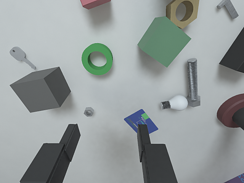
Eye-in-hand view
**The bolt at column 192, row 83 is how far from the camera (millimeters)? A rough figure will do.**
229 millimeters.

**Depth reading at the card at column 140, row 119 (millimeters)? A rough figure will do.**
296 millimeters.

**How far away does the block at column 42, row 89 sit from the point where this was shot (millimeters)? A rough figure will do.**
186 millimeters.

